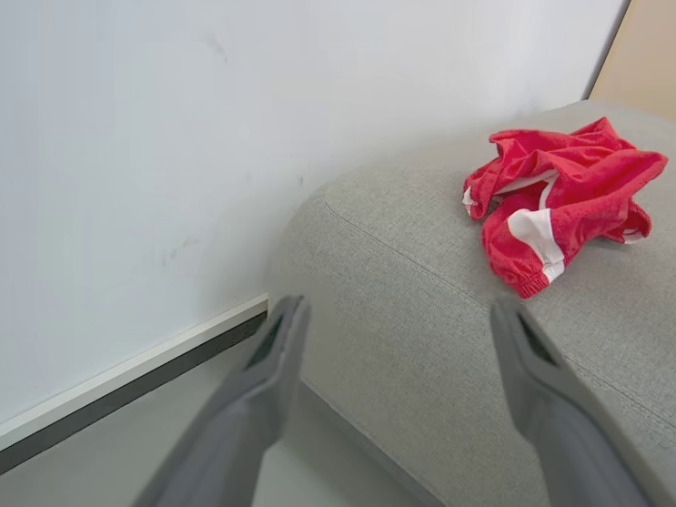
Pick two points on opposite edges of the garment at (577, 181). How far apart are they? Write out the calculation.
Real size: about 14.5 cm
Edge pixels: (482, 231), (637, 150)
Size in pixels = sqrt((637 - 482)^2 + (231 - 150)^2) = 175 px
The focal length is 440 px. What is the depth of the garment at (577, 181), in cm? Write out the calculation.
Distance = focal length * real size / size in pixels = 440 * 14.5 / 175 = 36.5 cm
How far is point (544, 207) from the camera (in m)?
0.38
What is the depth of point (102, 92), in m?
0.38
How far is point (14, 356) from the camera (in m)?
0.44
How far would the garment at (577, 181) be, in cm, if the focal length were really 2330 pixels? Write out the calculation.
Distance = focal length * real size / size in pixels = 2330 * 14.5 / 175 = 193.1 cm
